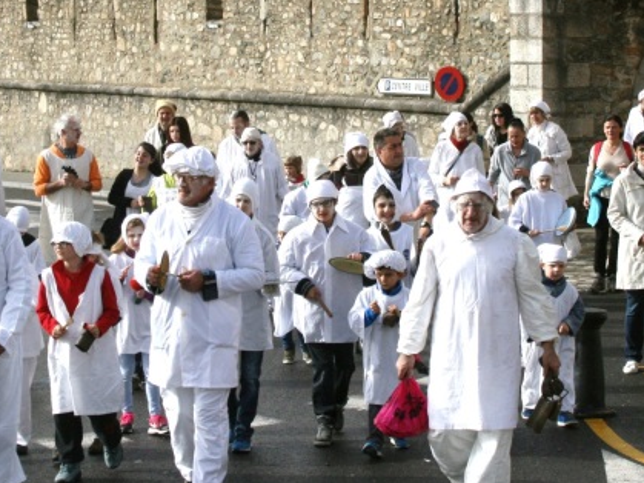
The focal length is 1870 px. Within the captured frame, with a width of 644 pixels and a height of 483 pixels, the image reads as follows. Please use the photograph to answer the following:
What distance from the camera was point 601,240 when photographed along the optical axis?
16.3m

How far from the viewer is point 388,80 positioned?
83.6 ft

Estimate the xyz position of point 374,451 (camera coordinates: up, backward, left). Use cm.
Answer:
(-112, -999, -28)

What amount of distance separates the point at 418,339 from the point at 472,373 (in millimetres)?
340

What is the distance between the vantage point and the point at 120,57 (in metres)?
32.7

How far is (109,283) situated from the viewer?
32.1 feet

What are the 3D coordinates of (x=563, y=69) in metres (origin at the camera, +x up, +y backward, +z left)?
(1.99, -21.65, -2.80)

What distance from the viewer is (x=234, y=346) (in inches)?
351

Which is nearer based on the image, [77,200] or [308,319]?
[308,319]

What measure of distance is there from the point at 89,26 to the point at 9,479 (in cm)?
2545

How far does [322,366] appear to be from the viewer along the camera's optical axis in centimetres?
1063

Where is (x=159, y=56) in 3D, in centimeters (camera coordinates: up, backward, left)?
(312, -3144, 275)

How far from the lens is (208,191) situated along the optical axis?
29.6ft

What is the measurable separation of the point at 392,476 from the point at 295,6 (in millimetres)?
18419

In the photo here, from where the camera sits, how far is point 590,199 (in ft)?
54.7

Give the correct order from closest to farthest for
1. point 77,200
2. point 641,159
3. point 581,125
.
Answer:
point 641,159 → point 77,200 → point 581,125

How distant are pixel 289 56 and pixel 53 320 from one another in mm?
18373

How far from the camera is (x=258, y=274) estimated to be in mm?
8962

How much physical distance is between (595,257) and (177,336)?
815 cm

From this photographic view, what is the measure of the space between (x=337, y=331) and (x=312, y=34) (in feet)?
55.6

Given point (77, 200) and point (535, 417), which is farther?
point (77, 200)

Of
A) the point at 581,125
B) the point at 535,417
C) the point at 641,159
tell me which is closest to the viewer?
the point at 535,417

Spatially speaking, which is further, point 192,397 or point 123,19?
point 123,19
